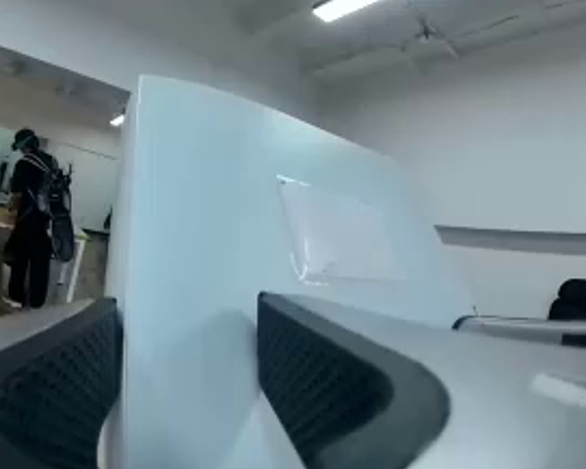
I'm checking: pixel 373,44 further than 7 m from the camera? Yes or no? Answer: no
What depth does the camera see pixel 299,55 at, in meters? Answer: 3.795 m
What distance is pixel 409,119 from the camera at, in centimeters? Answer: 343.1 cm
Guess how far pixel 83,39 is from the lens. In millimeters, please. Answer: 2012 mm
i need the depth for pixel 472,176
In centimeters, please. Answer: 302.9 cm
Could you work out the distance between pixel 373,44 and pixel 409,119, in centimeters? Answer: 93.0 cm
